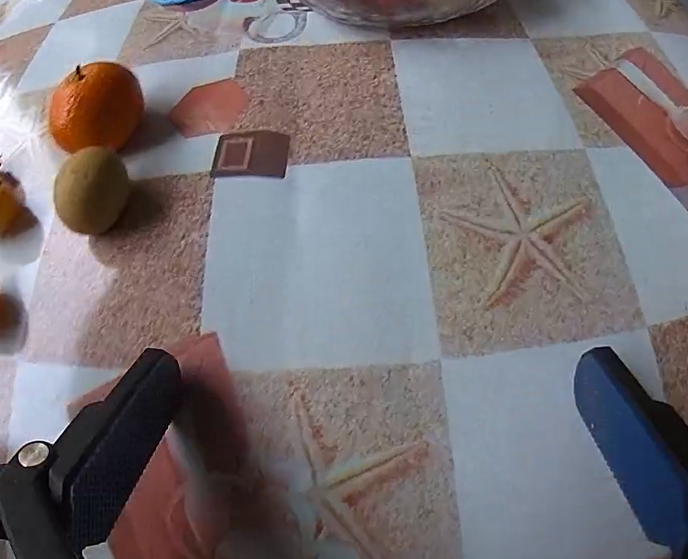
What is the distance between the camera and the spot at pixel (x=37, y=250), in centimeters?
That's 13.8 centimeters.

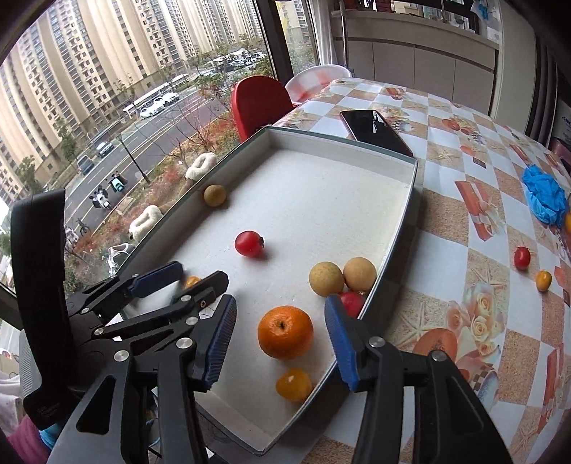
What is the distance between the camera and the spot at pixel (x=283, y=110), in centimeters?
That's 92.5 centimeters.

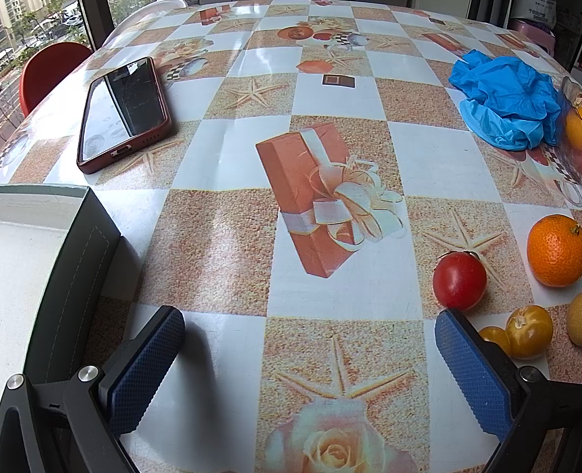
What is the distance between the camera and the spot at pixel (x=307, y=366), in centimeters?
That's 10.5 centimeters.

